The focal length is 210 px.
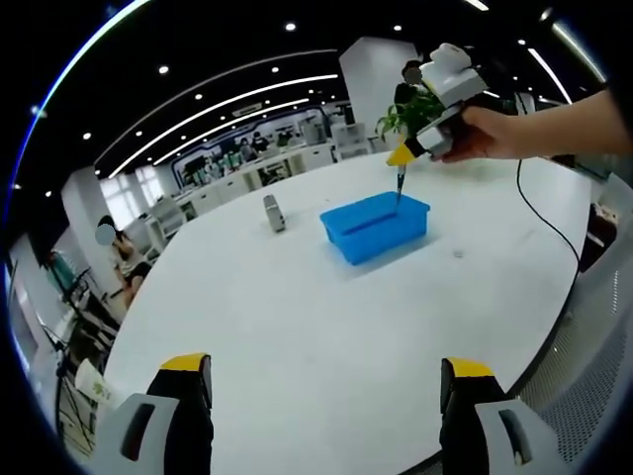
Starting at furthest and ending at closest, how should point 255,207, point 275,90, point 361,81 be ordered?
point 275,90, point 361,81, point 255,207

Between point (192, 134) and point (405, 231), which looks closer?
point (405, 231)

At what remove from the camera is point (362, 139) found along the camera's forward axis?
2655 mm

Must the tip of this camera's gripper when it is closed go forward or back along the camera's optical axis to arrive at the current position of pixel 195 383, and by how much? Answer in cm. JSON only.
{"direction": "back", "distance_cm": 5.3}

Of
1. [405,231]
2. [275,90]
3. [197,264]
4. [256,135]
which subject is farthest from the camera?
[256,135]

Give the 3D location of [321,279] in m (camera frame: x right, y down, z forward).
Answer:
(-0.009, 0.036, 0.315)

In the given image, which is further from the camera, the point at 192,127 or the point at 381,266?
the point at 192,127

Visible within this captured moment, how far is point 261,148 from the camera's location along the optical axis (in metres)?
4.682

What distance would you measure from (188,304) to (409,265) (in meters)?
0.411

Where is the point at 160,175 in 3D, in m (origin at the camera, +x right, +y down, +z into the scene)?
(-4.701, -2.264, 4.148)

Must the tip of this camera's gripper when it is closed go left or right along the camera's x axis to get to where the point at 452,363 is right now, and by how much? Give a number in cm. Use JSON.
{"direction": "right", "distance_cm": 5.9}

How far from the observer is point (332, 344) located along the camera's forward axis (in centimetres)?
21.8

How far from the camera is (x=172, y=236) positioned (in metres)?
2.347

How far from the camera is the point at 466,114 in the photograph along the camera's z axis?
0.504 ft

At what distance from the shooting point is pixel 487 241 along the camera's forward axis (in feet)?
0.928

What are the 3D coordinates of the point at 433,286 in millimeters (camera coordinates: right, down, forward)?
(139, 40, 247)

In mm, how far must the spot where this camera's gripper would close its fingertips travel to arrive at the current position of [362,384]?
91

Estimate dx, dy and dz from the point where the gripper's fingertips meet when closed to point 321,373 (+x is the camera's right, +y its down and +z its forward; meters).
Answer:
(-0.009, 0.063, 0.076)

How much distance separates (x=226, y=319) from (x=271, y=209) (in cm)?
27.2

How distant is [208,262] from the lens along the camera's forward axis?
0.467 meters

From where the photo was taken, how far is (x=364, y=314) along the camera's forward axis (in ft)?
0.799

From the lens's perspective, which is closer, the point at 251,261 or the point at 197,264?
the point at 251,261

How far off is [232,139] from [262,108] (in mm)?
1115

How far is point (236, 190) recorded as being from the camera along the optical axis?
2.411 m

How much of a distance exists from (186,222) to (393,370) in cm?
303.7

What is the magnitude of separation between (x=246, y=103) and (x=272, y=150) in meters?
1.659

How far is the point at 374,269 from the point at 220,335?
0.251 m
